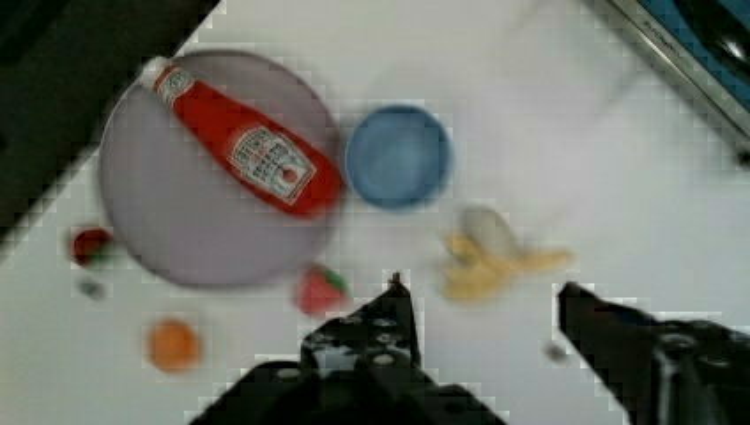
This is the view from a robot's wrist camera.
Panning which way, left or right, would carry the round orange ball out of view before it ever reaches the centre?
Right
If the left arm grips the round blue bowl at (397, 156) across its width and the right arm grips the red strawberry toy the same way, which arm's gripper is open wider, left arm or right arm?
Left arm
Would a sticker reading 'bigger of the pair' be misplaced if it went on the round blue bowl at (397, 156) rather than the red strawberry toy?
No
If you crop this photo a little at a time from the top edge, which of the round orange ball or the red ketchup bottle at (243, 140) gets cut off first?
The red ketchup bottle
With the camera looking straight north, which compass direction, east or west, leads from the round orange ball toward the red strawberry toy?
East
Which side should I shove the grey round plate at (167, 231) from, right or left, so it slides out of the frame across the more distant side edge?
Left
